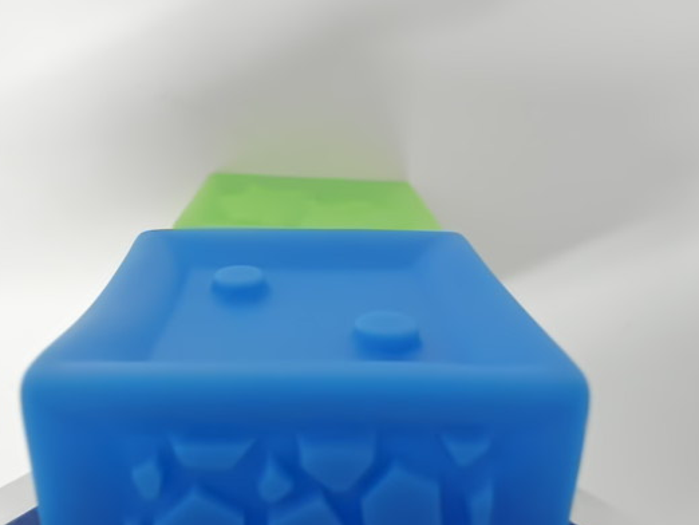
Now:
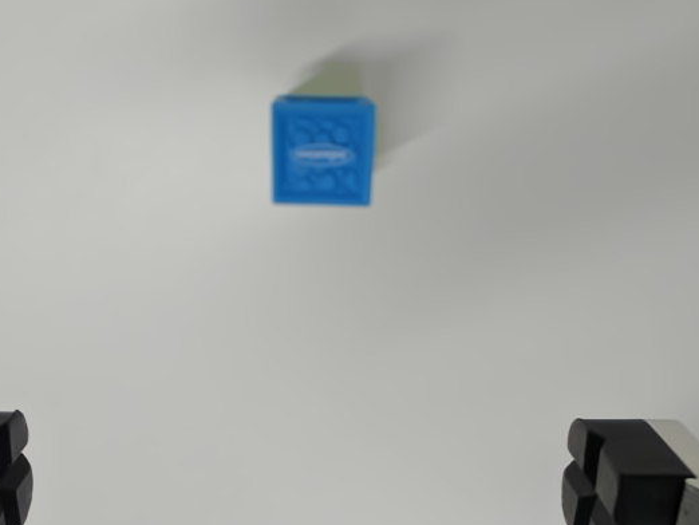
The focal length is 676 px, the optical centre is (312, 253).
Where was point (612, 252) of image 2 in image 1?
out of view
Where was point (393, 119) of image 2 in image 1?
[484, 235]
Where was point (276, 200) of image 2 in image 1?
out of view
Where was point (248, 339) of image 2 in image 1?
out of view
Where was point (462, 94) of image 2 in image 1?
[663, 173]
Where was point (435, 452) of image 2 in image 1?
out of view
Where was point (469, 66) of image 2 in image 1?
[686, 103]
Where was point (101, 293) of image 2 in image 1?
out of view
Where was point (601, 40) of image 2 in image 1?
out of view
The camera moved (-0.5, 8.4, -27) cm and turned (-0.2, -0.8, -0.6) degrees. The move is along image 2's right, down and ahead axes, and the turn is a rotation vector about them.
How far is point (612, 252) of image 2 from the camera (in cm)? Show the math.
Same point in image 1: out of view, so can't triangulate
Depth by eye ≈ 47.5 cm
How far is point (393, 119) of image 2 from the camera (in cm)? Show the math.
Same point in image 1: (484, 235)
Lens distortion: small
With the camera's turn undone = (484, 235) rotated by (0.2, 0.8, 0.6) degrees = (494, 234)
Parallax in y = 234 - 119 = 115 px
Pixels from centre = 234 - 253 = -19 px
Depth = (focal length * move down - pixels from centre * move ahead) / parallax = (676 * 8.4 - (-19) * (-27)) / 115 = (5678.4 - 513) / 115 = 5165.4 / 115 = 44.9 cm
